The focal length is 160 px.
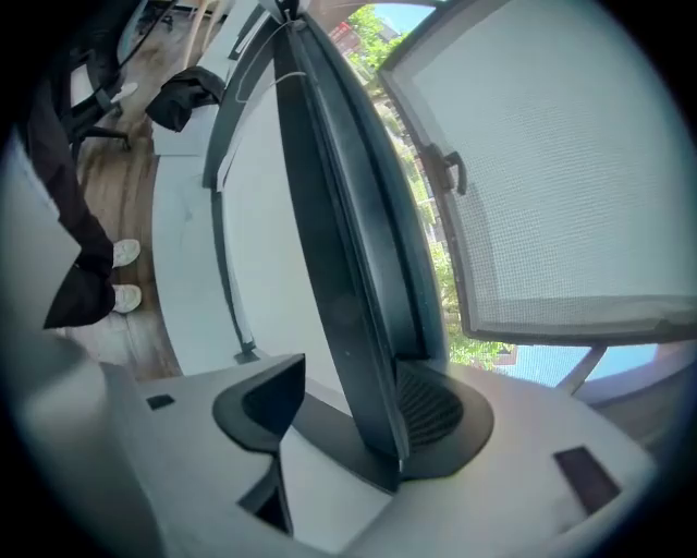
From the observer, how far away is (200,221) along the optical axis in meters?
0.63

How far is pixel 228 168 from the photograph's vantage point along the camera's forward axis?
0.54 metres

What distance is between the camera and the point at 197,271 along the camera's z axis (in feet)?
2.00

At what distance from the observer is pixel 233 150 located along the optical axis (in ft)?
1.57

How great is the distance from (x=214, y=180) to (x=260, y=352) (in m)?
0.86

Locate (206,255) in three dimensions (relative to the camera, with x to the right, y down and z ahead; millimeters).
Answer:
(-690, -95, 646)

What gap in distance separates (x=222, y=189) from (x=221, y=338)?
72.2cm

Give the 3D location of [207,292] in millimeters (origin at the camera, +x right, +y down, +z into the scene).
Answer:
(-666, 82, 631)

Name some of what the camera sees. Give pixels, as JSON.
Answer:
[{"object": "bar", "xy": [337, 240]}]

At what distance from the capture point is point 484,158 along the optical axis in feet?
0.78

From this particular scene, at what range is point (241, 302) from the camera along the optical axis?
2.226 ft

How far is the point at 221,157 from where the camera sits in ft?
1.67

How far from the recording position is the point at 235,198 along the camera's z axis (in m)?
0.54
